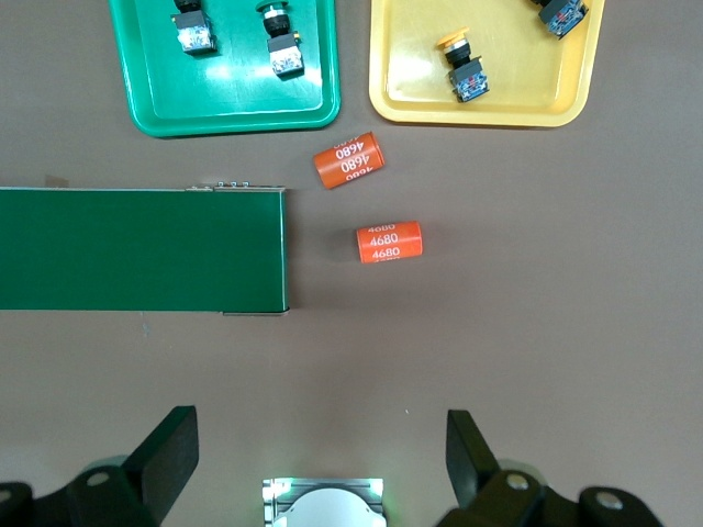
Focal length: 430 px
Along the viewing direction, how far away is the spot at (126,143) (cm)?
About 54.0 centimetres.
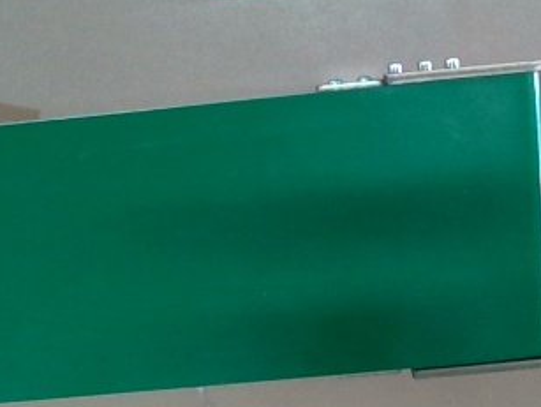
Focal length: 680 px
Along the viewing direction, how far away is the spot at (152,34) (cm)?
About 41.6 centimetres.
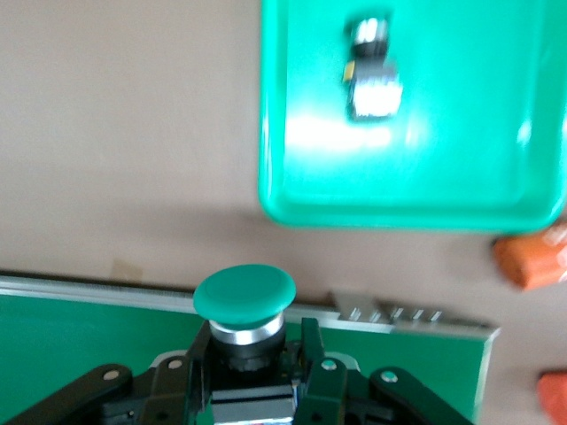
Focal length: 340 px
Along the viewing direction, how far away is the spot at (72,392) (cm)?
About 10.1 centimetres.
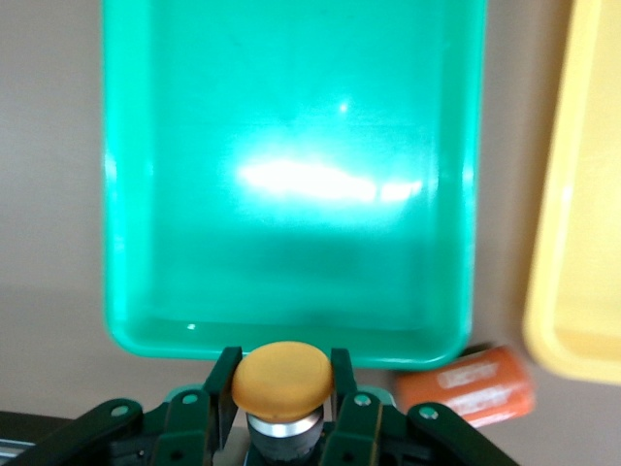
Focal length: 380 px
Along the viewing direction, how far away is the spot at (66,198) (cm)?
About 28.5 centimetres.
